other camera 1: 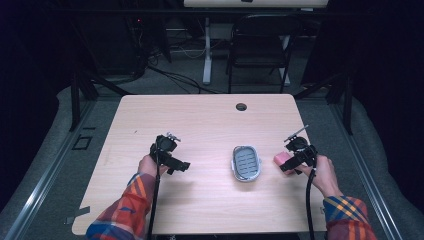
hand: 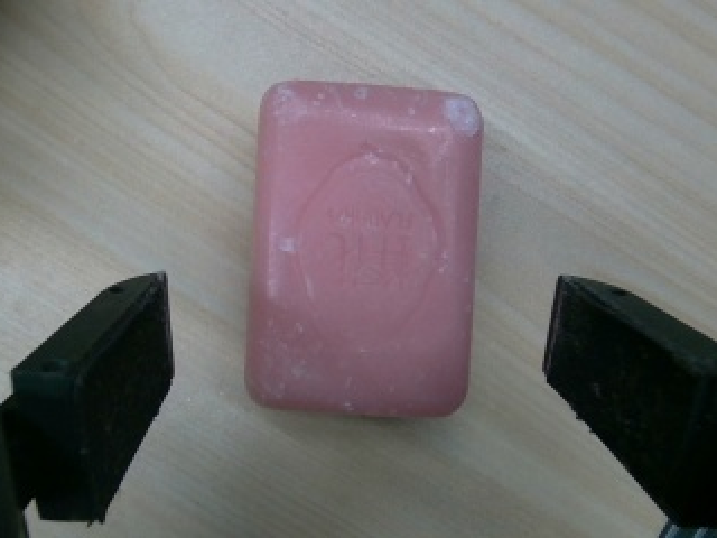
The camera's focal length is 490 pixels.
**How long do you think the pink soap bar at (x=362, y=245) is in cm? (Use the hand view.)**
7.7 centimetres

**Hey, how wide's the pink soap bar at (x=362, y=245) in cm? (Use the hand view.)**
5.2 centimetres

